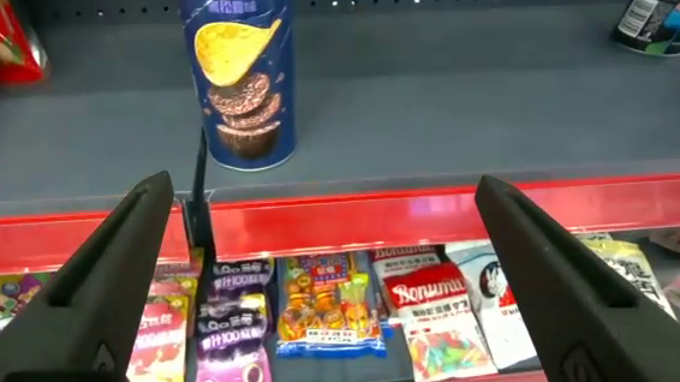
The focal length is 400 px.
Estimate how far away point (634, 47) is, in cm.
38.8
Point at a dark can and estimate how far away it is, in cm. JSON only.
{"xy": [234, 12], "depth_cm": 19.5}
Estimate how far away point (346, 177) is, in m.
0.260
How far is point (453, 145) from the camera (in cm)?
28.6
